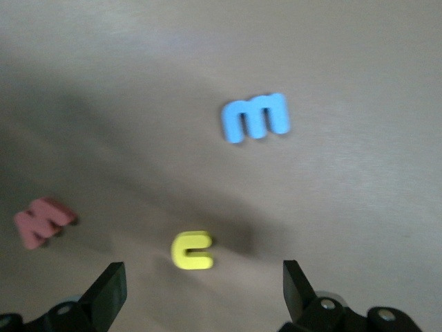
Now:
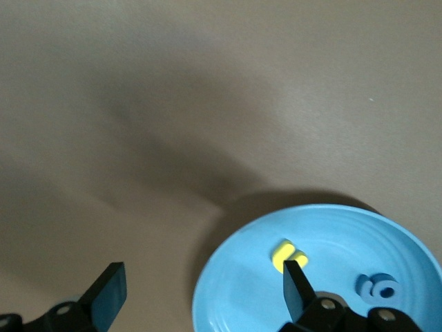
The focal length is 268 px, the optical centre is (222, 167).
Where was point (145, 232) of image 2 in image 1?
out of view
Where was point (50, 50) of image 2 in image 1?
[428, 131]
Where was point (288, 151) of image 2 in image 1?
out of view
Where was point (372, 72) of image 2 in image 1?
out of view
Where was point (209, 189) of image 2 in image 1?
out of view
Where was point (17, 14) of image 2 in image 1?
[394, 90]
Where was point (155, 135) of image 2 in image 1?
out of view
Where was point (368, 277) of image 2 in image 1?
out of view
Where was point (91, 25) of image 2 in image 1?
out of view
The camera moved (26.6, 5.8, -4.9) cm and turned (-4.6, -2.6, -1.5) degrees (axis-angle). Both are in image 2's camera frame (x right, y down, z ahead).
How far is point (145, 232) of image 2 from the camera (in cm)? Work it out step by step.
Match in image 1: out of view, so can't triangulate
Depth ~ 23.1 cm
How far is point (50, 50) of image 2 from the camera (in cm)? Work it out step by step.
Match in image 1: (428, 131)
Lens distortion: small
Corrected for the turn = (428, 131) rotated by (4.6, 2.6, 1.5) degrees = (452, 113)
Parallax in x = 452 - 50 = 402 px
Pixels from centre = 452 - 222 = 230 px
Depth = (focal length * move right - pixels from centre * move ahead) / parallax = (268 * 26.6 - 230 * (-4.9)) / 402 = (7128.8 - (-1127)) / 402 = 8255.8 / 402 = 20.5 cm
